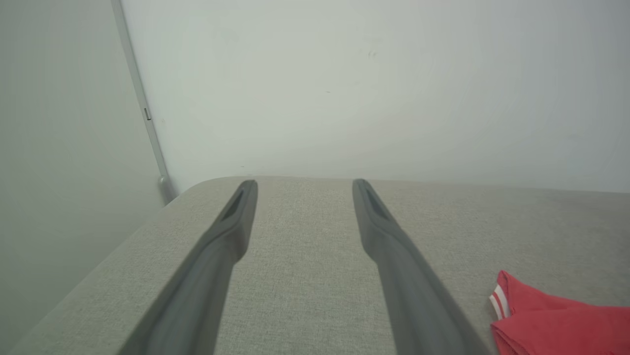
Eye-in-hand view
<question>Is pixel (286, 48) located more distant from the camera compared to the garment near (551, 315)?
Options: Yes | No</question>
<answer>Yes</answer>
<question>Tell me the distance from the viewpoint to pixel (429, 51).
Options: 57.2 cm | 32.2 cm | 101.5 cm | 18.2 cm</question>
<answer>57.2 cm</answer>
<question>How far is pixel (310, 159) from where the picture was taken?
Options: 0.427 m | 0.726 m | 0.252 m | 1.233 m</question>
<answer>0.726 m</answer>
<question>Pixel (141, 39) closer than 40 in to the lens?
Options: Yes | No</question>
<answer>Yes</answer>
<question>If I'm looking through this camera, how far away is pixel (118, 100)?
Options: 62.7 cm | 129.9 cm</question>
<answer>62.7 cm</answer>
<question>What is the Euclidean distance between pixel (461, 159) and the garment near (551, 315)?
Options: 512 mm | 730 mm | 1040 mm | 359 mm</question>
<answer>512 mm</answer>
